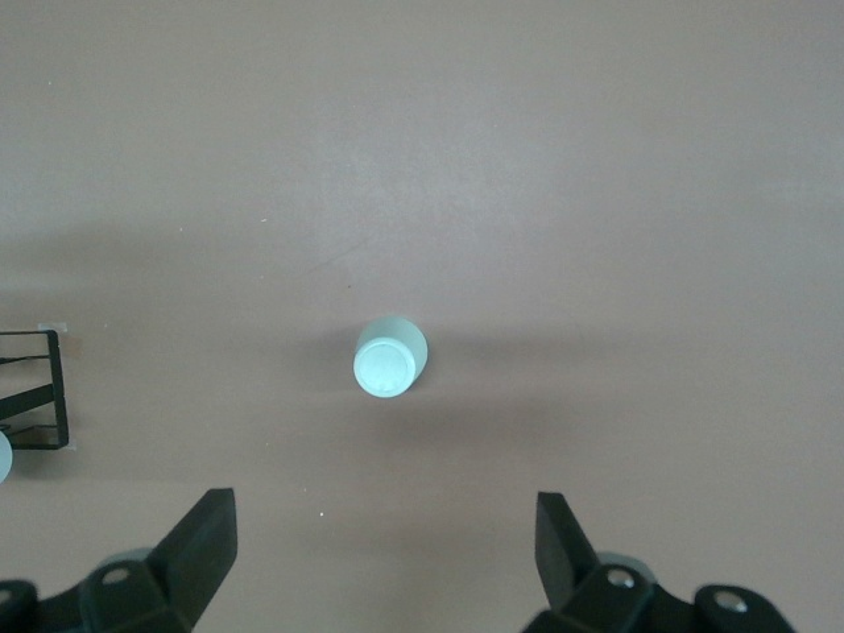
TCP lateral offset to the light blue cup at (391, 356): left: 0.017m
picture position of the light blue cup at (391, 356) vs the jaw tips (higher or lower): higher
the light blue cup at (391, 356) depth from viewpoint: 0.461m
